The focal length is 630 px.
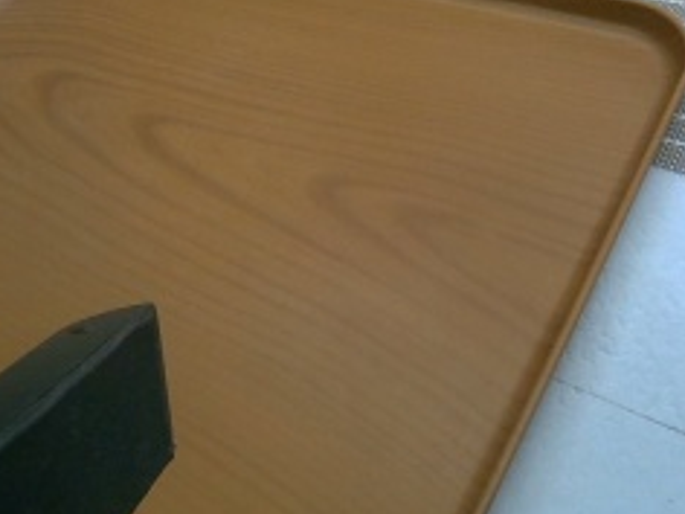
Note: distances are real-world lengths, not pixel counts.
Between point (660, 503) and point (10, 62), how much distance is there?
1.179ft

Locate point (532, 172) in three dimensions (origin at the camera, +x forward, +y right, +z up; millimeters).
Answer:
(225, 70, 31)

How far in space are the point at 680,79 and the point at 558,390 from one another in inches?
4.80

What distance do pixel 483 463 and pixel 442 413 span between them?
1.9 centimetres

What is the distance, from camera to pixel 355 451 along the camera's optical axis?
18.8 centimetres

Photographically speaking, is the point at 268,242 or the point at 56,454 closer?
the point at 56,454

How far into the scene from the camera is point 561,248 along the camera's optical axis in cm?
20.5

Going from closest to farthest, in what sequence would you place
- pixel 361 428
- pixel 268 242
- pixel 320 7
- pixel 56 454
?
1. pixel 56 454
2. pixel 361 428
3. pixel 268 242
4. pixel 320 7

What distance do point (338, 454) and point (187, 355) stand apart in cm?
6.7

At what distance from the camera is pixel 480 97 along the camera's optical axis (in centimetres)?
25.1

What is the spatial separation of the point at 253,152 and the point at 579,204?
132mm

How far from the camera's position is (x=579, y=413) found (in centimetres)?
17.8

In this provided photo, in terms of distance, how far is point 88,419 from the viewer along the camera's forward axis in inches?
2.90

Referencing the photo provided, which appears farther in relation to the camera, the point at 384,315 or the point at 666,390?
the point at 384,315

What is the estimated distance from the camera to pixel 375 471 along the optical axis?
0.182 meters

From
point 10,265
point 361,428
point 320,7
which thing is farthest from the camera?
point 320,7

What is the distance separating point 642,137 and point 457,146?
0.223 ft

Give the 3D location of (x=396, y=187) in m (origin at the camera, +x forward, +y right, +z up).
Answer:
(0.238, 0.021, 0.026)

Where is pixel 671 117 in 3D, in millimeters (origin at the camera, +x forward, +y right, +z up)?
(209, 114, 49)

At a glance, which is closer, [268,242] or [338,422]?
[338,422]

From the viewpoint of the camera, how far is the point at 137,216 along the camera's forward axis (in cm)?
26.5

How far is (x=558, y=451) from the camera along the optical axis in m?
0.175

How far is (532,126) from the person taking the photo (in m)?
0.236
